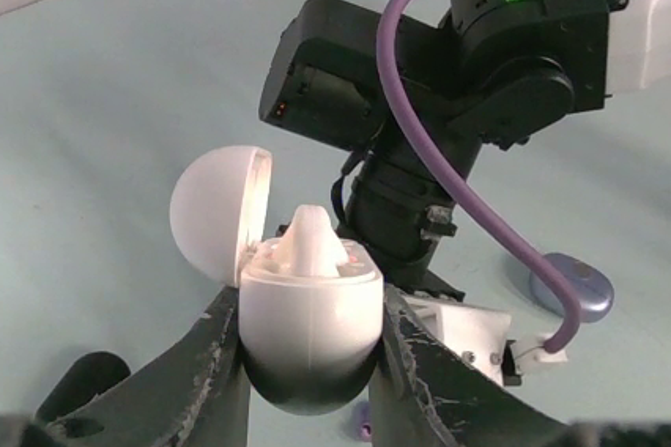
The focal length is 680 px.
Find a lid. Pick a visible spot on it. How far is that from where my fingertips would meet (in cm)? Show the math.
Where the fingertips would meet: at (315, 300), depth ≈ 14.9 cm
Lid: at (218, 200), depth ≈ 11.6 cm
Ahead = object depth - fingertip depth = 11.6 - 14.9 = -3.3 cm
Right of the fingertips ≈ -1.6 cm
Down from the fingertips ≈ -2.1 cm
Straight-line distance = √(ahead² + right² + down²) = √((-3.3)² + (-1.6)² + (-2.1)²) = 4.2 cm
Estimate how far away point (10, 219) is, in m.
0.490
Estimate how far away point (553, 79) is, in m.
0.287
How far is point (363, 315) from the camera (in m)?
0.106
